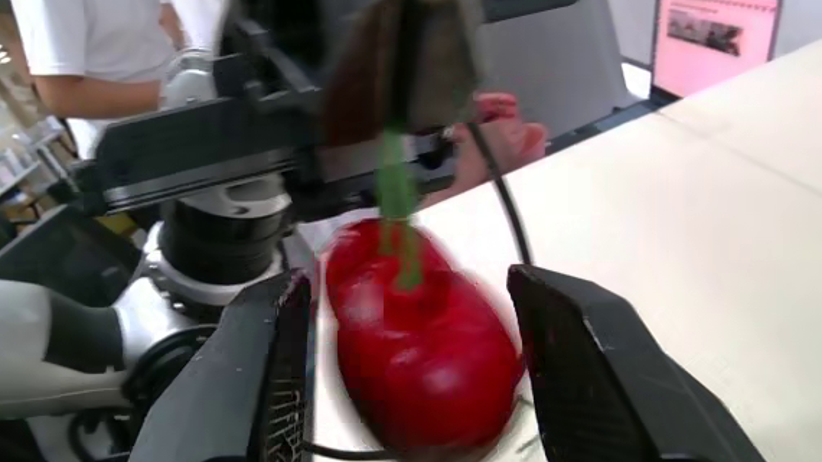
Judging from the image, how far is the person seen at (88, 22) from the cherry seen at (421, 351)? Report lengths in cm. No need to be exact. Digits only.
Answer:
105
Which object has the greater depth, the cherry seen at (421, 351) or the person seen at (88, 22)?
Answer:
person
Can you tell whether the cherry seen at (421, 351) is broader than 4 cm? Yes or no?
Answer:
No.
